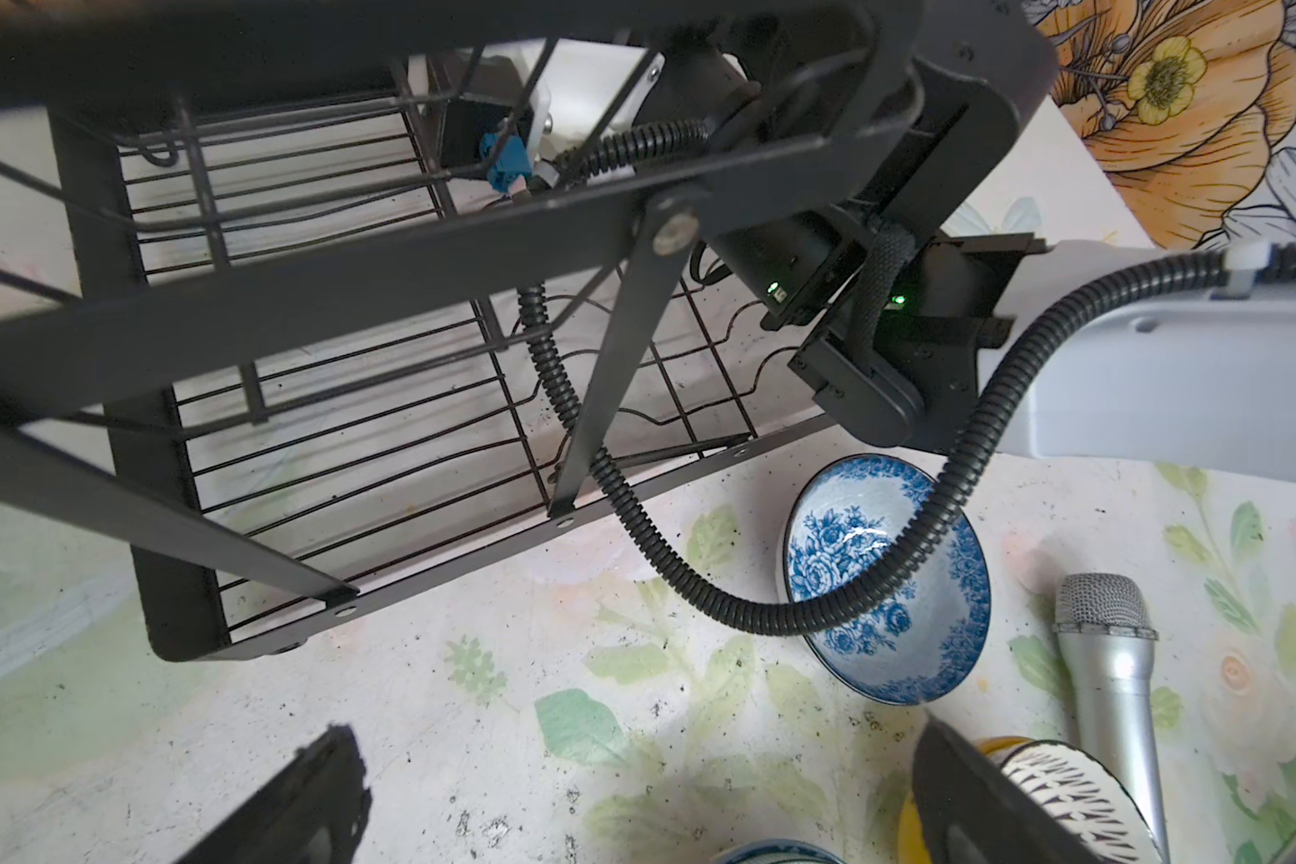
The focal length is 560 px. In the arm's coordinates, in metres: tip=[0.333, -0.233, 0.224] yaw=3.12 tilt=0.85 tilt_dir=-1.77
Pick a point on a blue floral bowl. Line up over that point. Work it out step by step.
Blue floral bowl: at (903, 655)
Spot straight below the gripper: (552, 704)
Error right in the picture ≈ 0.189 m
Error up in the picture ≈ 0.021 m
Picture right, in the arm's axes = (cos(yaw), sin(yaw)) = (cos(3.12), sin(3.12)) = (-1.000, 0.022)
Picture up, in the arm's axes = (-sin(yaw), cos(yaw)) = (-0.022, -1.000)
Move = error right * picture right + error up * picture up = 0.189 * (-1.000, 0.022) + 0.021 * (-0.022, -1.000) = (-0.189, -0.017) m
New position = tip + move = (0.333, -0.233) + (-0.189, -0.017) = (0.144, -0.250) m
Length of the move = sqrt((-0.189)^2 + (-0.017)^2) = 0.190 m
Lined up already (within 0.02 m)? 0.190 >= 0.02, so no
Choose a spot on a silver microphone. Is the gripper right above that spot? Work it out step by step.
Silver microphone: at (1103, 620)
Spot straight below the gripper: (552, 704)
Error right in the picture ≈ 0.315 m
Error up in the picture ≈ 0.038 m
Picture right, in the arm's axes = (cos(yaw), sin(yaw)) = (cos(3.12), sin(3.12)) = (-1.000, 0.022)
Picture up, in the arm's axes = (-sin(yaw), cos(yaw)) = (-0.022, -1.000)
Move = error right * picture right + error up * picture up = 0.315 * (-1.000, 0.022) + 0.038 * (-0.022, -1.000) = (-0.316, -0.031) m
New position = tip + move = (0.333, -0.233) + (-0.316, -0.031) = (0.017, -0.264) m
Length of the move = sqrt((-0.316)^2 + (-0.031)^2) = 0.318 m
Lined up (within 0.02 m)? 0.318 >= 0.02, so no
